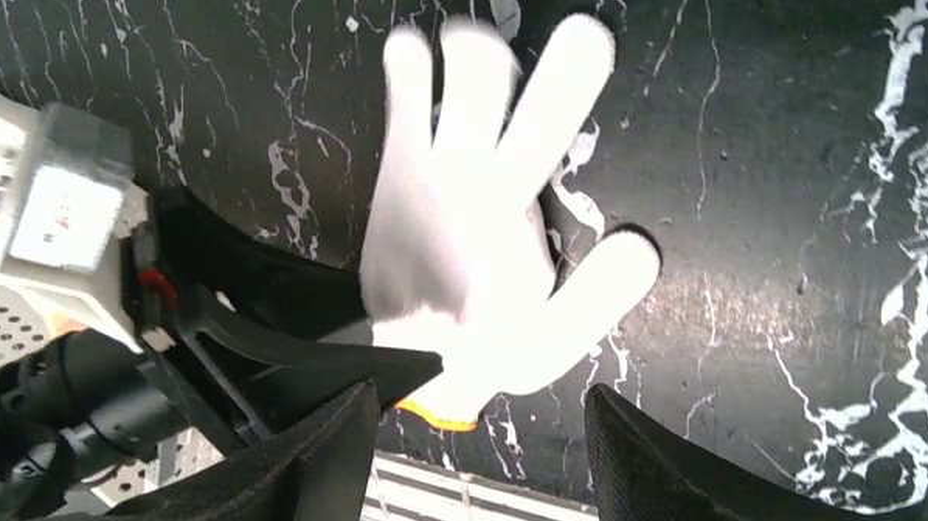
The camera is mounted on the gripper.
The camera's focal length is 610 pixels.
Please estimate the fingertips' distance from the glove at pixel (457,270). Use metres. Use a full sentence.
Measured at the fingertips, my distance to the glove at pixel (457,270) is 0.155 m.
